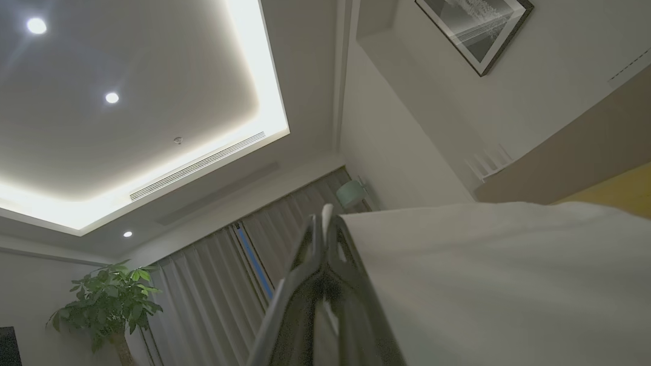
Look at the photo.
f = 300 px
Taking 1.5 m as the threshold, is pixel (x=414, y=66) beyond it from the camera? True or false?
True.
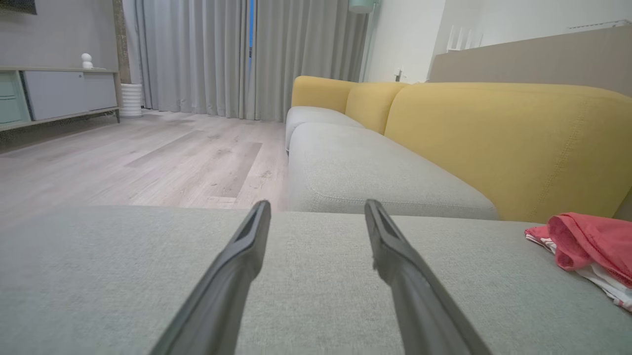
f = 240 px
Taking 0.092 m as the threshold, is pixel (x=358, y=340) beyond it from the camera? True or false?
True.
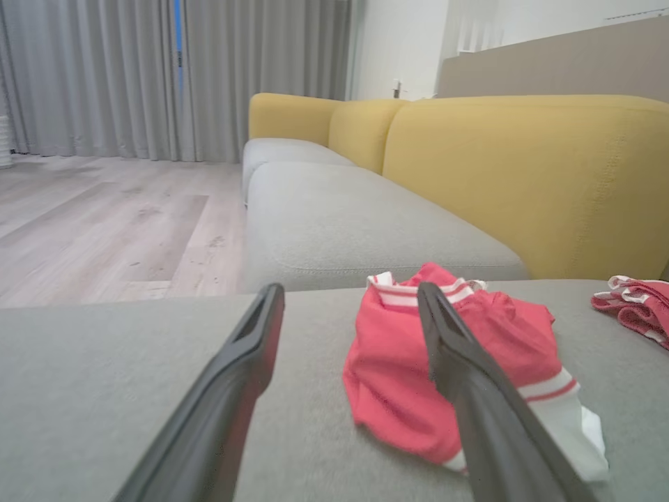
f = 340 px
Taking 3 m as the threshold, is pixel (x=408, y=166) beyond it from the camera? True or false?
False.
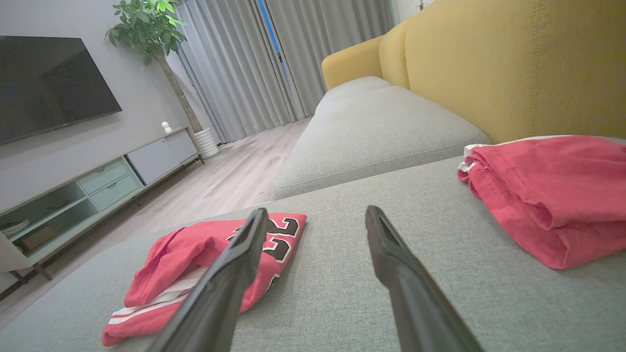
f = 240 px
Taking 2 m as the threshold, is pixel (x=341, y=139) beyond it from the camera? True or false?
False.
